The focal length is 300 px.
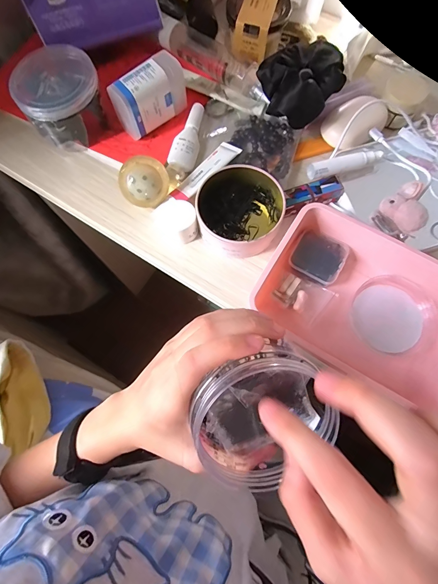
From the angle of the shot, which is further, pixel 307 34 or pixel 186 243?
pixel 307 34

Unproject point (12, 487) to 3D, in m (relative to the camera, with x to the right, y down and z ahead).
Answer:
(-0.183, 0.173, 0.265)

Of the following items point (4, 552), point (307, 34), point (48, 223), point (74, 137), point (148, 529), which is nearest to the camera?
point (4, 552)

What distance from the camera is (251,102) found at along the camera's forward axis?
15.29 inches

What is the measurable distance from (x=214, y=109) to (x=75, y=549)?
0.460 metres

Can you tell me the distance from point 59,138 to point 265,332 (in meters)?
0.358

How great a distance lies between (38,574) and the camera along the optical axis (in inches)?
6.47

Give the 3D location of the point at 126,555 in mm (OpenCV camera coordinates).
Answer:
(-61, 174, 198)

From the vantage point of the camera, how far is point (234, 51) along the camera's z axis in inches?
15.45

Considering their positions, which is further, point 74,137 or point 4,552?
point 74,137

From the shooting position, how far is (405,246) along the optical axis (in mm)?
323

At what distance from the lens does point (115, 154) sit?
386mm

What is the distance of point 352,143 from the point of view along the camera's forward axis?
366 millimetres

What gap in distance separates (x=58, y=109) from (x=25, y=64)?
0.062 metres

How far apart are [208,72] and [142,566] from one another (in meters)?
0.524

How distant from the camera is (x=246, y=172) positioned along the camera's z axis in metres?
0.355

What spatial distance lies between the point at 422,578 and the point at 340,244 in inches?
11.14

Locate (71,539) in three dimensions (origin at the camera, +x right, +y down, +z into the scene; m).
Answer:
(-0.092, 0.154, 0.186)

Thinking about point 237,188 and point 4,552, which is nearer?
point 4,552

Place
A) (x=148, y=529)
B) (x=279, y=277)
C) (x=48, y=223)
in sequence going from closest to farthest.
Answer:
(x=148, y=529) → (x=279, y=277) → (x=48, y=223)

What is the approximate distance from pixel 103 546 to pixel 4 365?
0.446 meters

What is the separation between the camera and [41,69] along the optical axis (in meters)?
0.343

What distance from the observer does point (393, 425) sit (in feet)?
0.343
